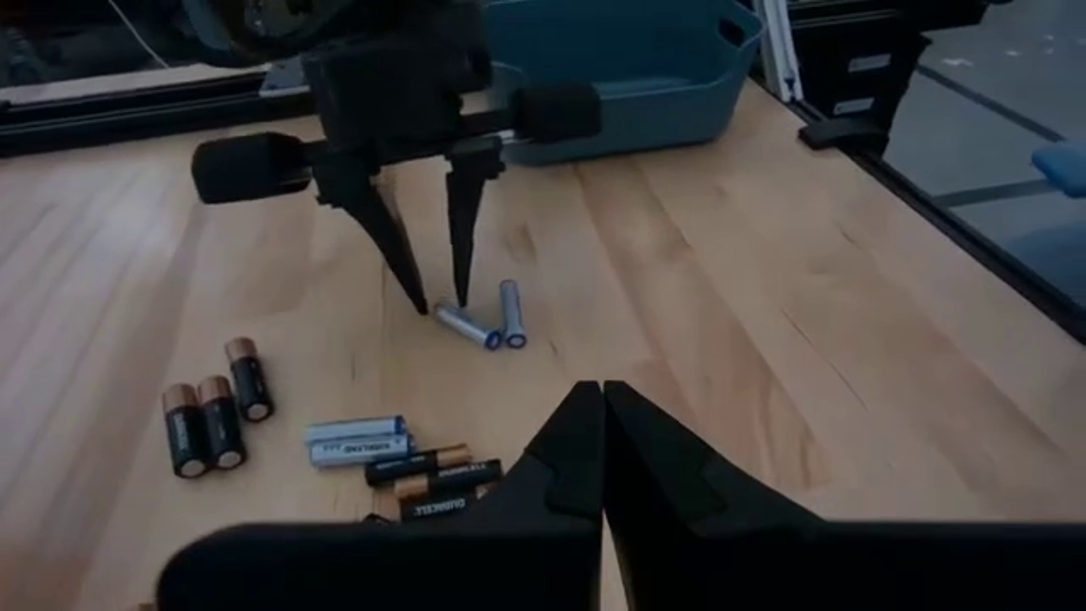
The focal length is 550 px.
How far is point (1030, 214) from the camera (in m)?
1.642
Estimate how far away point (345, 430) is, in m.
0.239
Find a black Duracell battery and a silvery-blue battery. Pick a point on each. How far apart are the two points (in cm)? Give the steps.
Black Duracell battery: pixel (216, 399), depth ≈ 24.8 cm
Silvery-blue battery: pixel (341, 452), depth ≈ 23.2 cm
Difference in the image plane ≈ 6.6 cm
Depth difference = 24.8 − 23.2 = 1.6 cm
Total distance = √(difference in the image plane² + depth difference²) = √(6.6² + 1.6²) = 6.8 cm
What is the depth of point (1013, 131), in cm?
200.3
